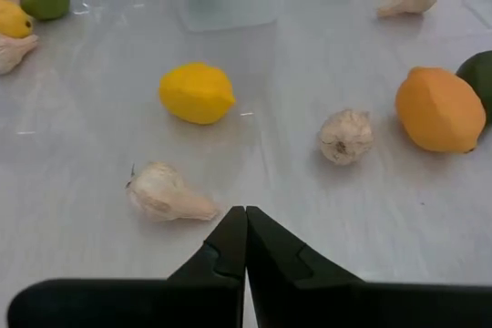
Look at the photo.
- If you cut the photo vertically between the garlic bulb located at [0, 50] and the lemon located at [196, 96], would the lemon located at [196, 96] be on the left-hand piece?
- No.
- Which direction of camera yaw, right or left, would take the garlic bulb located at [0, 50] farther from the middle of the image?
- Right.
